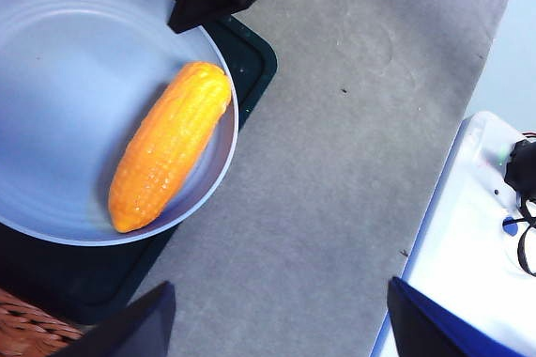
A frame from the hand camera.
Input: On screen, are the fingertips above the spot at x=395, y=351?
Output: yes
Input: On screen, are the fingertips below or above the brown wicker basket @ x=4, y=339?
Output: above
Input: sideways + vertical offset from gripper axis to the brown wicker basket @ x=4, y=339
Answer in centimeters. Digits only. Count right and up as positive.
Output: (-16.0, -9.5)
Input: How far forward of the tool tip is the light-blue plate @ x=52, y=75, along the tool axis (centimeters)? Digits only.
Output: 22.1
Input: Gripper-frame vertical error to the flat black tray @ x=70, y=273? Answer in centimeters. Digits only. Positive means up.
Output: -8.7
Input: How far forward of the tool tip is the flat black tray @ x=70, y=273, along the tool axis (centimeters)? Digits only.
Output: 15.1
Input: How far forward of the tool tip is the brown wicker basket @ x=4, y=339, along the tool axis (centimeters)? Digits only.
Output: 9.3
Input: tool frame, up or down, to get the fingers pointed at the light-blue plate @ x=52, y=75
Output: up
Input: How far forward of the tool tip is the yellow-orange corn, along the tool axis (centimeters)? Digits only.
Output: 18.0
